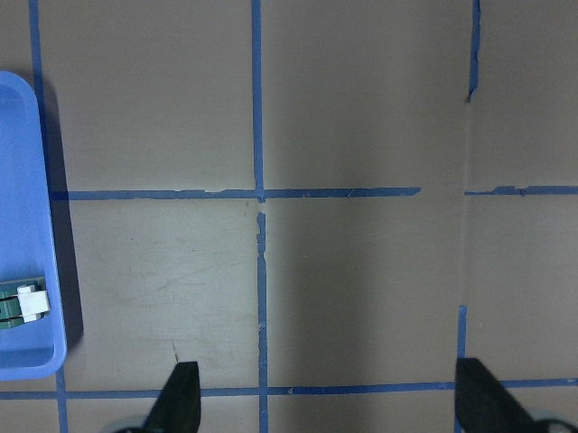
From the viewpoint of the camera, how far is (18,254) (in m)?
0.473

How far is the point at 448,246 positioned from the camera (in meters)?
0.492

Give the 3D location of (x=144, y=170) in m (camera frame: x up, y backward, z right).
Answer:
(0.054, -0.470, -0.165)

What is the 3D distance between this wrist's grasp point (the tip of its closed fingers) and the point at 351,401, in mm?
393

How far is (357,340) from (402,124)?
258 mm

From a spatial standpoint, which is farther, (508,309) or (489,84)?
(508,309)

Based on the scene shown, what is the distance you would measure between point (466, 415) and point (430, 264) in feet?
1.228

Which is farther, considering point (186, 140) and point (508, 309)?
point (508, 309)

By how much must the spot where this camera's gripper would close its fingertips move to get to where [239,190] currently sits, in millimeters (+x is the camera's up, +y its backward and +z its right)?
(89, -316, -71)

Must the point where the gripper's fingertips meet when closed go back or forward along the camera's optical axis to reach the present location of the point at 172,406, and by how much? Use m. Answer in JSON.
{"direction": "back", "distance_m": 0.044}

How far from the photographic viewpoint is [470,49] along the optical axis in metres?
0.468

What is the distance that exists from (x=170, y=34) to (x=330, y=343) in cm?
39.5

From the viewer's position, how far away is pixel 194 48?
1.500 ft

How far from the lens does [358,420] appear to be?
1.686ft

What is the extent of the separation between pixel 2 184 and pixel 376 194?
1.379 feet

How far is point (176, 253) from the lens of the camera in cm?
48.2

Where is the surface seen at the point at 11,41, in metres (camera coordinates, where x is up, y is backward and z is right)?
(0.192, -0.450, -0.303)

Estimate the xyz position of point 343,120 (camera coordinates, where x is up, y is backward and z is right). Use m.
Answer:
(0.110, -0.471, 0.059)

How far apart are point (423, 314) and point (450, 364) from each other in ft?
0.242

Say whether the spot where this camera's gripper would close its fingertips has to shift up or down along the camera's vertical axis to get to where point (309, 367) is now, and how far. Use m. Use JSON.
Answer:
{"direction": "down", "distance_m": 0.123}

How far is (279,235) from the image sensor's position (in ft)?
1.587

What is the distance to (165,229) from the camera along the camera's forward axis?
47.9cm

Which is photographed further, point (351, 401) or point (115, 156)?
point (351, 401)

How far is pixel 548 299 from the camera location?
504 mm

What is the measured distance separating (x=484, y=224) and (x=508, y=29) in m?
0.220
